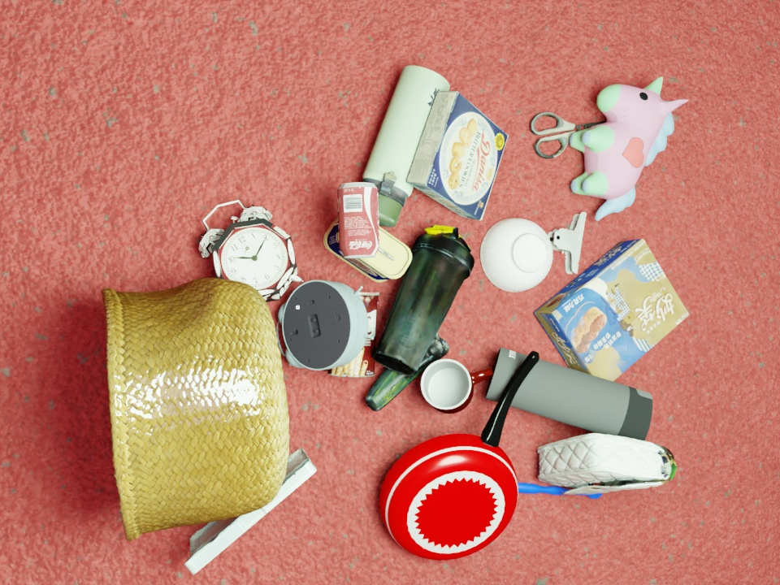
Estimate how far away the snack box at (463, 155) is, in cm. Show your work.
Edge pixels: (474, 105), (440, 203)
Actual size: about 15.4 cm
Apparent size = sqrt((474 - 440)^2 + (203 - 105)^2) = 104 px
Focal length: about 750 px
Depth = focal length * actual size / apparent size = 750 * 15.4 / 104 = 111.1 cm
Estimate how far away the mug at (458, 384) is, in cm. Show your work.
Edge pixels: (421, 375), (492, 375)
Actual size: about 10.5 cm
Apparent size = 492 - 421 = 71 px
Depth = focal length * actual size / apparent size = 750 * 10.5 / 71 = 110.9 cm
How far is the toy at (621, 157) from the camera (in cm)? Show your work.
Edge pixels: (661, 77), (591, 196)
Actual size: about 22.2 cm
Apparent size = sqrt((661 - 591)^2 + (196 - 77)^2) = 138 px
Depth = focal length * actual size / apparent size = 750 * 22.2 / 138 = 120.7 cm
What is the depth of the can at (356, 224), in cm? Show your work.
Edge pixels: (357, 181), (359, 257)
Actual size: about 10.1 cm
Apparent size = sqrt((359 - 357)^2 + (257 - 181)^2) = 76 px
Depth = focal length * actual size / apparent size = 750 * 10.1 / 76 = 99.7 cm
